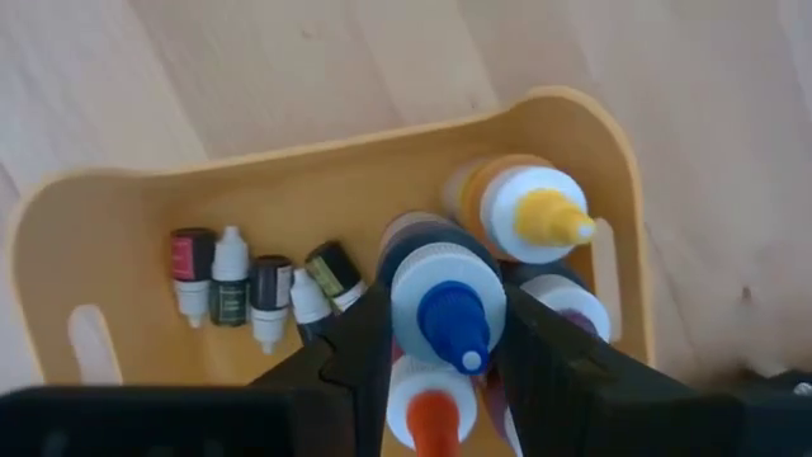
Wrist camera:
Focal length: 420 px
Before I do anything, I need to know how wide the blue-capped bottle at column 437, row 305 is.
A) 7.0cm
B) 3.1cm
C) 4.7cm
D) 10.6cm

B)

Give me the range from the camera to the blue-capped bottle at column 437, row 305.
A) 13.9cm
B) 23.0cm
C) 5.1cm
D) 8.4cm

D)

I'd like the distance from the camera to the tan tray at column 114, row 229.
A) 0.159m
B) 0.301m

A)

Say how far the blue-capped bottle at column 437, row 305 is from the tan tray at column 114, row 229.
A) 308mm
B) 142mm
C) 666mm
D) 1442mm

B)

